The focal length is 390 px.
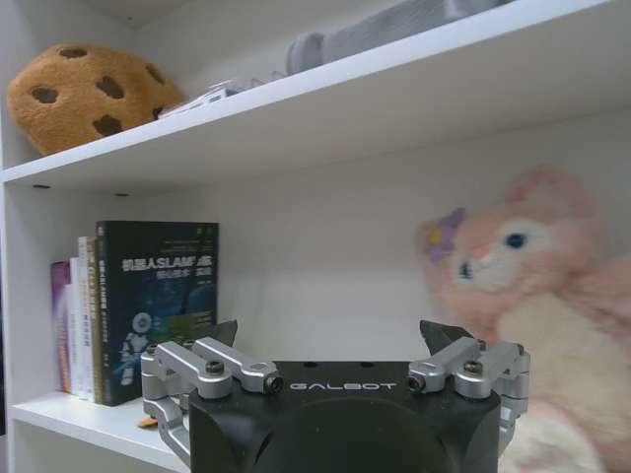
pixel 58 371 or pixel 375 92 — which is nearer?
pixel 375 92

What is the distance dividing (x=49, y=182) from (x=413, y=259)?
0.547 meters

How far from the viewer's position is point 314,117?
0.361 meters

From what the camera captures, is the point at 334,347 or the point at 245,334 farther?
the point at 245,334

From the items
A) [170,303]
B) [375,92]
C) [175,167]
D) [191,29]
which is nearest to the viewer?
[375,92]

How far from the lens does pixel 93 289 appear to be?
540 mm

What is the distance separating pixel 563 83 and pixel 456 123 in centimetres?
10.4

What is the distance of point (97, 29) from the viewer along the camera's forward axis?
2.283 ft

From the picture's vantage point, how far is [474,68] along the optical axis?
280 millimetres

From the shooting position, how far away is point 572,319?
0.330 m

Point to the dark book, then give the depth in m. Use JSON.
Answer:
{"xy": [159, 306], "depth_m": 0.585}

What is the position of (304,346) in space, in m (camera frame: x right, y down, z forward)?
(-0.009, 0.162, 0.585)

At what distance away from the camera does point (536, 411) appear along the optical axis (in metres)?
0.282

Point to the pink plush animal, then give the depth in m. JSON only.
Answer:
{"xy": [532, 326], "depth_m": 0.343}

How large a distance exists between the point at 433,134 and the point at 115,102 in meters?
0.455

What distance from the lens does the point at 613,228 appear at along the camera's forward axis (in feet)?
1.303

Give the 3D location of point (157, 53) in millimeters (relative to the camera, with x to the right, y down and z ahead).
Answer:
(-293, -357, 731)

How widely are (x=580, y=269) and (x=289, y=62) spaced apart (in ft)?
1.100

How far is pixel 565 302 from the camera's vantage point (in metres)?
0.341
